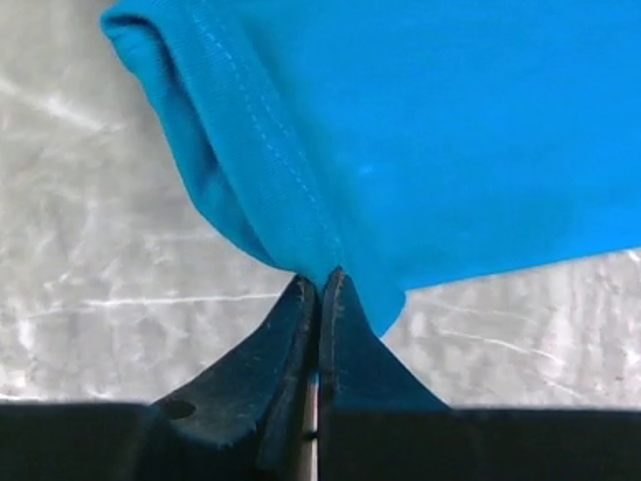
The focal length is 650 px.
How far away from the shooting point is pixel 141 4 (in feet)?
0.56

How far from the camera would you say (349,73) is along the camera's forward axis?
0.645 feet

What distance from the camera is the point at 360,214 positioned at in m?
0.21

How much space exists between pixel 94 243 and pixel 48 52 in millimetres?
62

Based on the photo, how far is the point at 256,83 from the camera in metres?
0.18

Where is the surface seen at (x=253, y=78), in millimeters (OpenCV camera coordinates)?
(-19, -46, 182)

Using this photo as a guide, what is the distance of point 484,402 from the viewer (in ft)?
0.81

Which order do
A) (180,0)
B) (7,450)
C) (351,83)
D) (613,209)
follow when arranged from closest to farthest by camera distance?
(7,450), (180,0), (351,83), (613,209)

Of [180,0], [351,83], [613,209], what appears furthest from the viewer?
[613,209]

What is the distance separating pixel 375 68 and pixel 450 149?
0.04 meters

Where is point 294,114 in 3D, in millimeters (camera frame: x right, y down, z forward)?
(-8, -38, 196)

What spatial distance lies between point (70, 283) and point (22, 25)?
83 mm

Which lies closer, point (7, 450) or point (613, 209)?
point (7, 450)

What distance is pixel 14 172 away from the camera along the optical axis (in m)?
0.21

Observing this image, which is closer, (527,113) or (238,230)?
(238,230)

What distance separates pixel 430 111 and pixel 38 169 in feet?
0.41

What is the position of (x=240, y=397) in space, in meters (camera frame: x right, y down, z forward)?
(-0.010, 0.019, 0.081)

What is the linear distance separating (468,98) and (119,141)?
4.35 inches

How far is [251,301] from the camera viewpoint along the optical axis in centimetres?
22.7

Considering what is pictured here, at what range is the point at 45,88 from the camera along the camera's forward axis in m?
0.20

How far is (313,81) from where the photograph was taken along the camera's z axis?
0.20 meters

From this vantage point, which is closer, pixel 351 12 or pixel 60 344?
pixel 351 12

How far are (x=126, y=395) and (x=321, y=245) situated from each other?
0.11 metres
